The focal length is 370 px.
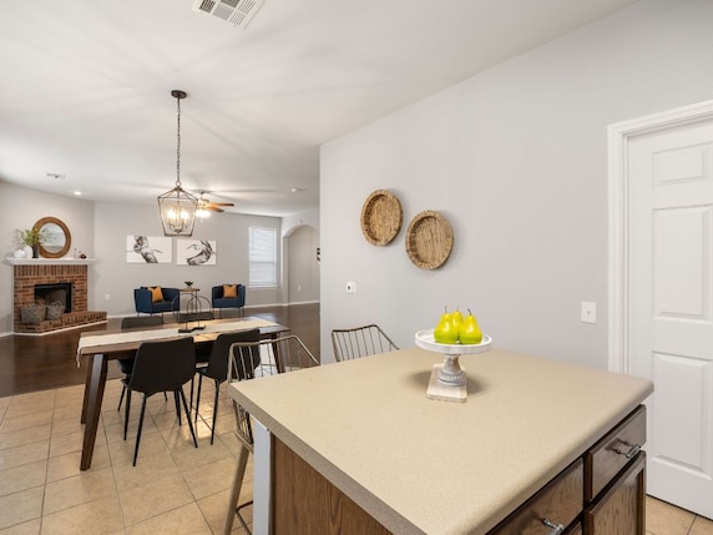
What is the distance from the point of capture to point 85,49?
2.27 m

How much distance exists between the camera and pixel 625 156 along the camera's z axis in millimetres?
2065

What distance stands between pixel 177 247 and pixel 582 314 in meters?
8.68

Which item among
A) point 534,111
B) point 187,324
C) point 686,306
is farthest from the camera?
point 187,324

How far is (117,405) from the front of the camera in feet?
10.8

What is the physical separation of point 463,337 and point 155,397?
3373mm

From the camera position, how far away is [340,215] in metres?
3.87

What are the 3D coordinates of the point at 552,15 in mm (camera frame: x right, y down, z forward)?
(1068, -1375, 2076)

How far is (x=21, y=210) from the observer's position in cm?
644

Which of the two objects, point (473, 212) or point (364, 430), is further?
point (473, 212)

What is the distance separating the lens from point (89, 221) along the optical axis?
25.1 ft

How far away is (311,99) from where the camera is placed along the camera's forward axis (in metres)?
3.03

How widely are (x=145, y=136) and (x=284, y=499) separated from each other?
3.99m

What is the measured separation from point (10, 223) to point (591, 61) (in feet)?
27.8

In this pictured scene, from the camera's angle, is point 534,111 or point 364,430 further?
point 534,111

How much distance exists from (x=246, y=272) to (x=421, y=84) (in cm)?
806

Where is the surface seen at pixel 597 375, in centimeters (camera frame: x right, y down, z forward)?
(91, 41, 144)

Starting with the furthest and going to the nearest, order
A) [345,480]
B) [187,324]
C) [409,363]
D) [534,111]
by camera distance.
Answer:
[187,324], [534,111], [409,363], [345,480]

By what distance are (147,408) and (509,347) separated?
9.94ft

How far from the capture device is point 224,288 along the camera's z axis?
28.4 feet

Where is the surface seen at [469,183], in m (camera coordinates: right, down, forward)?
(0.80, -0.60, 2.70)

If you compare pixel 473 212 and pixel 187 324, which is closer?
pixel 473 212

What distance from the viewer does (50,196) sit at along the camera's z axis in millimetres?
6894
